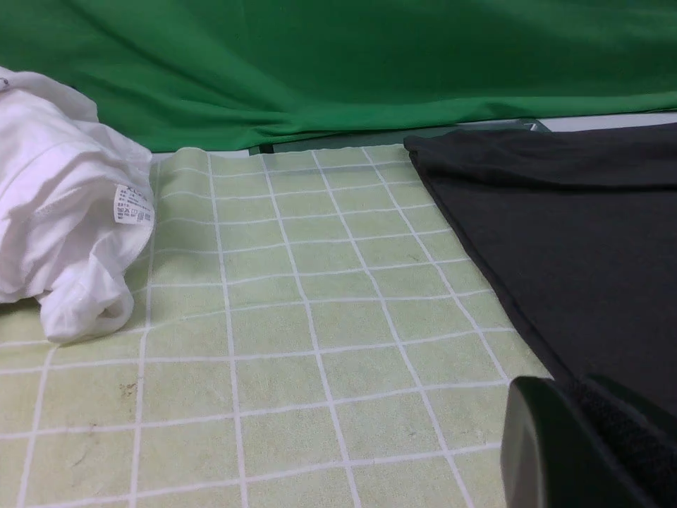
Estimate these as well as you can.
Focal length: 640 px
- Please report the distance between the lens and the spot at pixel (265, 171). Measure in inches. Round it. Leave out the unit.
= 22
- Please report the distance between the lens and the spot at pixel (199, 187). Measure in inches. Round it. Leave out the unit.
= 21
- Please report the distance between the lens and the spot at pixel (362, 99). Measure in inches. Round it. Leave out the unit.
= 26
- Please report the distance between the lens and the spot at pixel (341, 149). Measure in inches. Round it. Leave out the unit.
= 23
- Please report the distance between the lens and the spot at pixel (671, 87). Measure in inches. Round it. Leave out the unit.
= 28
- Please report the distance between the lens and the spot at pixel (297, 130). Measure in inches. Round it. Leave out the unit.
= 24
